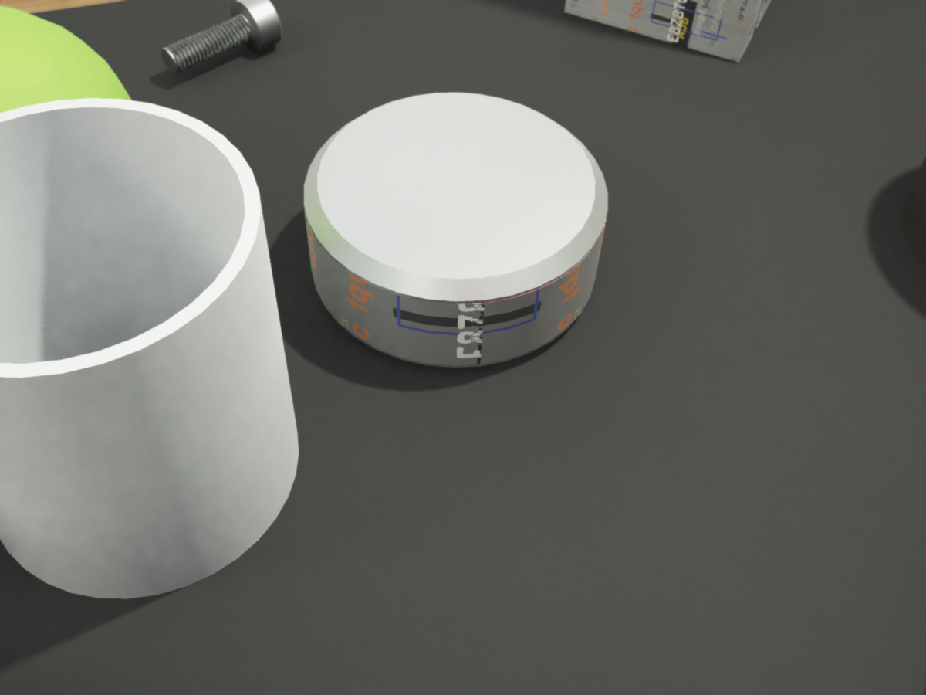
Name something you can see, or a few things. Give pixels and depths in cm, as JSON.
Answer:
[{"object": "bolt", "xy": [234, 32], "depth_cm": 37.0}]

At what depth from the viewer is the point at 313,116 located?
0.359 metres

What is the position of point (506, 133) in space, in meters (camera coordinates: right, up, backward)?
(0.013, 0.062, -0.301)

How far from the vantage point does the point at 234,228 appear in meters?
0.236

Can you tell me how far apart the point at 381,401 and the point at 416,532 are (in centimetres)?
4.1

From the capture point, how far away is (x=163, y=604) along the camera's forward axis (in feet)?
0.797

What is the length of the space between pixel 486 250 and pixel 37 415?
0.123 meters

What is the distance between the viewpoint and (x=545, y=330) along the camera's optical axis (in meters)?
0.286

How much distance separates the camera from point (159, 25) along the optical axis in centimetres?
39.1

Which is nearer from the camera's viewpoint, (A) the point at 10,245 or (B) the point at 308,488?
(A) the point at 10,245

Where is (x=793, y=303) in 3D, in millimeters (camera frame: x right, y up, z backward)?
(98, 13, -310)

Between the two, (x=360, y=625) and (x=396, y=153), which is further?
(x=396, y=153)

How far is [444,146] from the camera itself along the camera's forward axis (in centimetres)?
29.7

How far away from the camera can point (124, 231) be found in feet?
0.836

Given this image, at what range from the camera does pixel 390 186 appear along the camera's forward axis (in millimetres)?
286

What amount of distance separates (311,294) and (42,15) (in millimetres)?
180

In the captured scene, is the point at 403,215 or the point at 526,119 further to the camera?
the point at 526,119

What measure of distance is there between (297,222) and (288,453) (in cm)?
9.6
